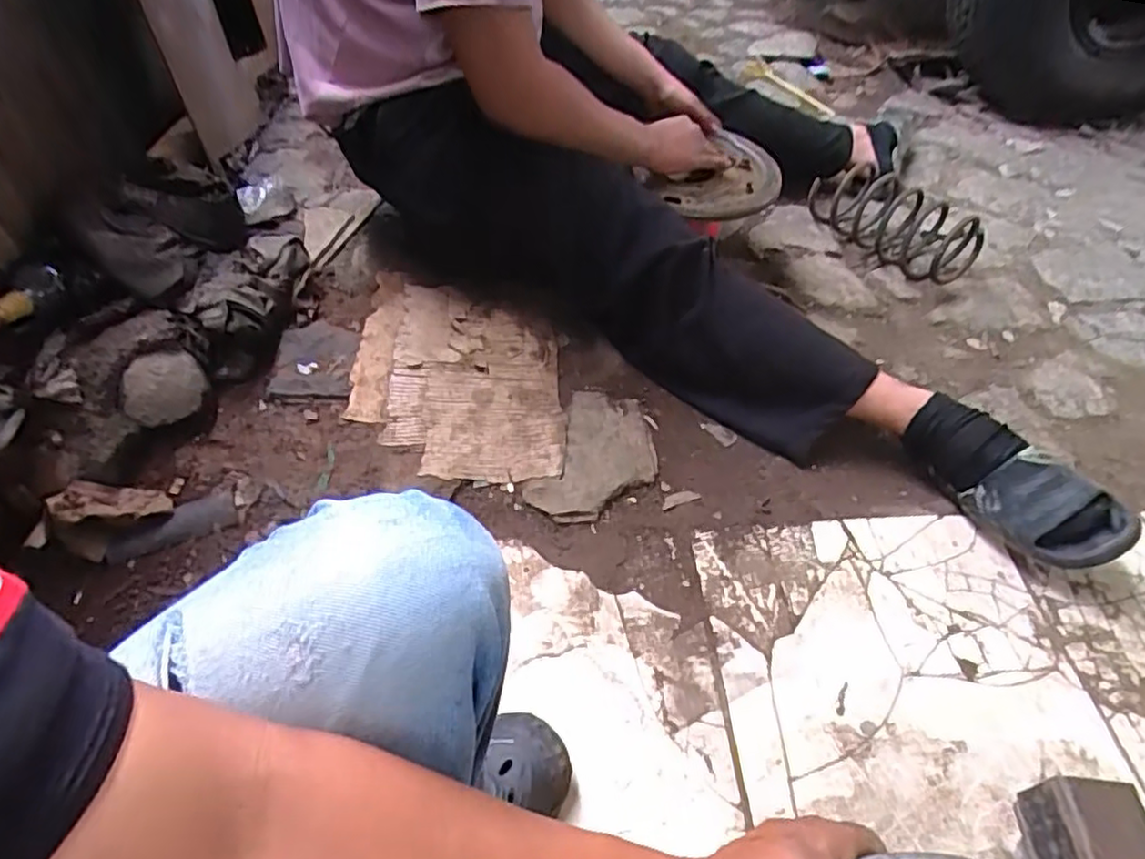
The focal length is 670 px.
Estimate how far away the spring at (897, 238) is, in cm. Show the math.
Edges: (812, 184), (973, 262)
Physical size ~ 33.6 cm
Apparent size = sqrt((973 - 812)**2 + (262 - 184)**2) = 179 px
Depth = focal length * physical size / apparent size = 670 * 33.6 / 179 = 125.8 cm
